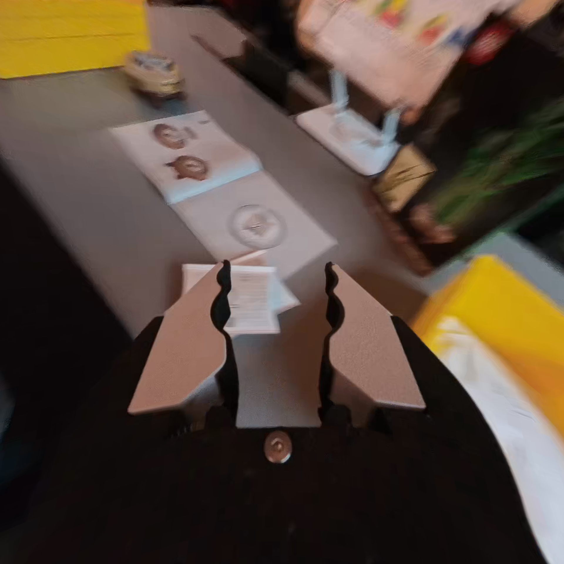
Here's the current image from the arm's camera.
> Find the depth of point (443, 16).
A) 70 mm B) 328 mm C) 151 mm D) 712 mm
B
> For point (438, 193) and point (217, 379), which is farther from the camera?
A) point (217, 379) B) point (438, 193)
B
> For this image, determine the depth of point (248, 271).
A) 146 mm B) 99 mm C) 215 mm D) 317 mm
D
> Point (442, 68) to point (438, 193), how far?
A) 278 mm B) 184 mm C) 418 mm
B
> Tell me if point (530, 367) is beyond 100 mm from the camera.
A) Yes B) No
A
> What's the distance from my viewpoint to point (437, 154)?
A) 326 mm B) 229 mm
A
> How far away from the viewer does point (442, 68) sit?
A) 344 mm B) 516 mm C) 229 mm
A
